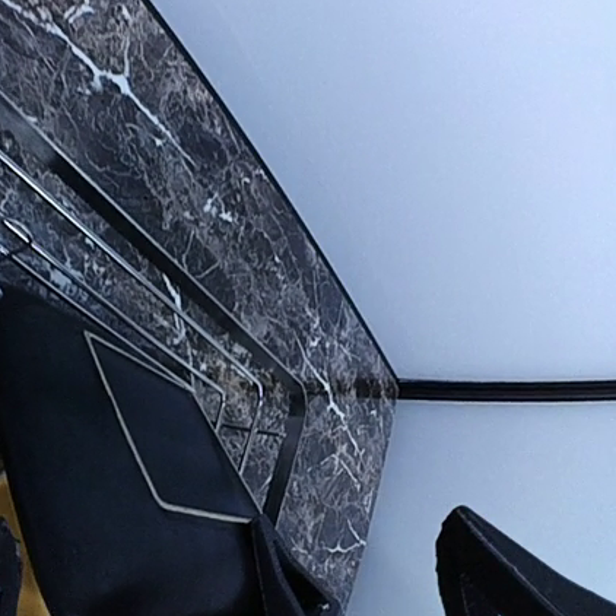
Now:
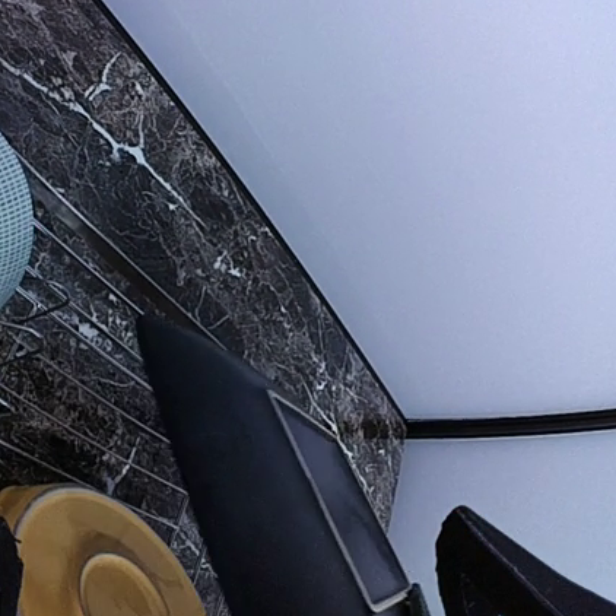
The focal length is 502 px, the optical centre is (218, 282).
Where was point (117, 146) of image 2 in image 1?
[99, 73]
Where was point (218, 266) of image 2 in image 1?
[208, 209]
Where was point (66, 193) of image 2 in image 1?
[39, 122]
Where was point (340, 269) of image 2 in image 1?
[338, 218]
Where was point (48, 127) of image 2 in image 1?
[21, 50]
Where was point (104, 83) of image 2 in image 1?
[86, 5]
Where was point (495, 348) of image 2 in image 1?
[496, 310]
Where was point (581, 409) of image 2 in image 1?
[578, 378]
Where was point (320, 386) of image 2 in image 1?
[313, 342]
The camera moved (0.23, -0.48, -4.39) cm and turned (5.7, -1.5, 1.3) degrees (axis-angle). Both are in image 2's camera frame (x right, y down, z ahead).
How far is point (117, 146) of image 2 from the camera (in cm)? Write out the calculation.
In image 1: (99, 73)
Lens distortion: too large to triangulate
Depth ≈ 40.7 cm
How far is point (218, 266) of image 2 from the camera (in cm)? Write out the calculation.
In image 1: (208, 209)
Lens distortion: small
Corrected for the turn = (208, 209) rotated by (-5.7, 1.5, -1.3) degrees = (220, 260)
Disparity in y = 260 − 266 = -6 px, too small to triangulate
Depth ≈ 49.3 cm
